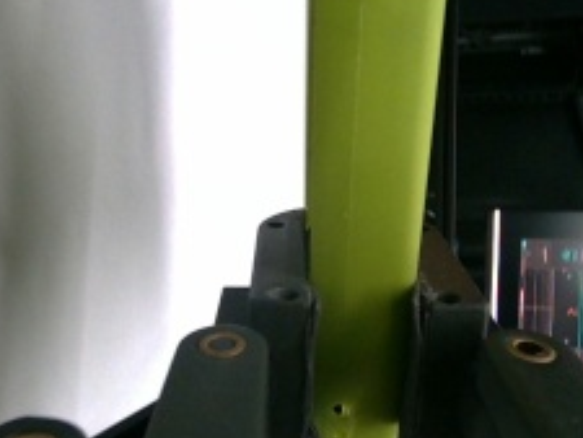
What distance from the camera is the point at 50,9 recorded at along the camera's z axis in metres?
0.14

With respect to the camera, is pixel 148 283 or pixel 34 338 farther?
pixel 148 283

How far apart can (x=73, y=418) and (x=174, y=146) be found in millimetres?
100

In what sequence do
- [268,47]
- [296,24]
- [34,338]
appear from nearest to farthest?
1. [34,338]
2. [268,47]
3. [296,24]

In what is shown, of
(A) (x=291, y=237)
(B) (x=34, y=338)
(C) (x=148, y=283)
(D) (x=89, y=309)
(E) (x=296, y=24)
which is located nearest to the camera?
(A) (x=291, y=237)

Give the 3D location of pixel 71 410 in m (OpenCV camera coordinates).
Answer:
(-0.059, 0.051, 0.150)

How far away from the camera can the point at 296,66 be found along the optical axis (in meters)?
0.38

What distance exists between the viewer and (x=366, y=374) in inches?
3.24

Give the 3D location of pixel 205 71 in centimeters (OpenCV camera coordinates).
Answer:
(-3.6, -6.2, 23.5)

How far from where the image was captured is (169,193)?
0.670 feet

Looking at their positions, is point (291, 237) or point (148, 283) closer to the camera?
point (291, 237)

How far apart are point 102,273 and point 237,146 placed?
0.12m

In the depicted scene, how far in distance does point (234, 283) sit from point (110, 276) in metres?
0.10

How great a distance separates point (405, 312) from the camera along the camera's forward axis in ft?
0.26

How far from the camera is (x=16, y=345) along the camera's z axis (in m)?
0.13

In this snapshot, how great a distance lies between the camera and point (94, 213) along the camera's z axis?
6.28 inches

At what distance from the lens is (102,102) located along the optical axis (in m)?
0.16

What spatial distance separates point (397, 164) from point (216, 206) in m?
0.18

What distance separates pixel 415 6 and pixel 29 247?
108mm

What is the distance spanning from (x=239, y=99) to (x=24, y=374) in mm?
177

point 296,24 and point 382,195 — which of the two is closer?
point 382,195

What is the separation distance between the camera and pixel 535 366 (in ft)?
0.21

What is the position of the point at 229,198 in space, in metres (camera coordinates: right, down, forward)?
(-0.029, -0.010, 0.262)
